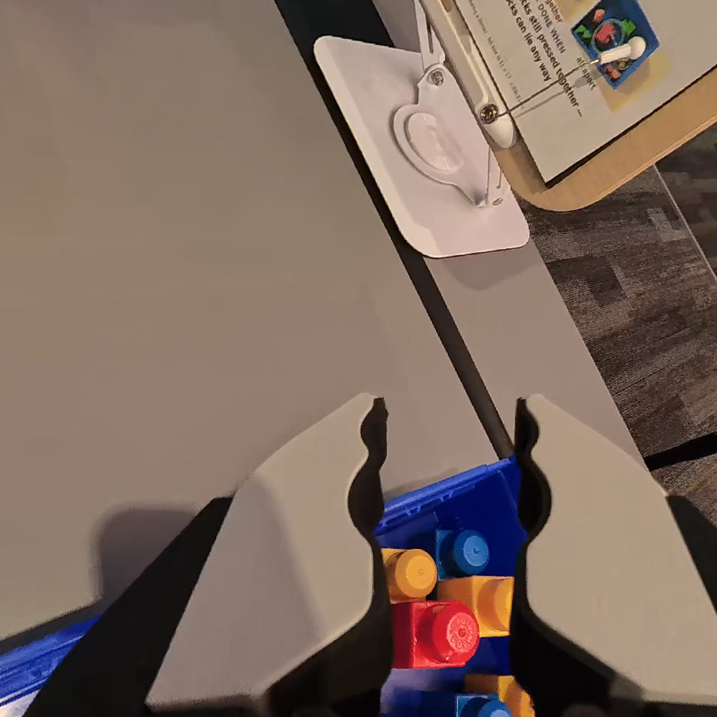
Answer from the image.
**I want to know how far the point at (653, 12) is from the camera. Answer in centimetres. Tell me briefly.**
About 30.0 cm from the camera.

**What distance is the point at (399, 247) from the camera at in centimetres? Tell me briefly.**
About 46.6 cm from the camera.

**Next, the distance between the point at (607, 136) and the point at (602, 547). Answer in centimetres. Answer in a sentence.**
I get 31.1 cm.

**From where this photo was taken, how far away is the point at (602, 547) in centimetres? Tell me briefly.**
Roughly 7.4 cm from the viewpoint.

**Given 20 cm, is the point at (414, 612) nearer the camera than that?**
No.

